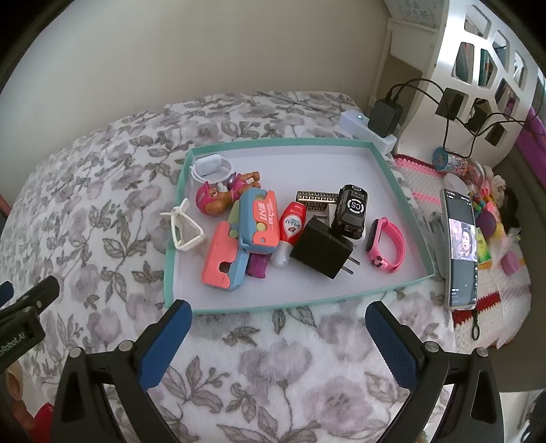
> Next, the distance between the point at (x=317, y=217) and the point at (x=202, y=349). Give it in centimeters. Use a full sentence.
The point at (x=317, y=217) and the point at (x=202, y=349) sit about 18.9 cm from each other.
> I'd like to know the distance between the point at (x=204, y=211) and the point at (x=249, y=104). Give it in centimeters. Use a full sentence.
The straight-line distance between the point at (x=204, y=211) and the point at (x=249, y=104) is 31.7 cm.
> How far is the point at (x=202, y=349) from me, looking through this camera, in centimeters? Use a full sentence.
The point at (x=202, y=349) appears at a camera distance of 17.9 cm.
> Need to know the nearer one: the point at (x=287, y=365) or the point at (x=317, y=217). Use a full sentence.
In the depth comparison of the point at (x=287, y=365) and the point at (x=317, y=217), the closer one is the point at (x=287, y=365).
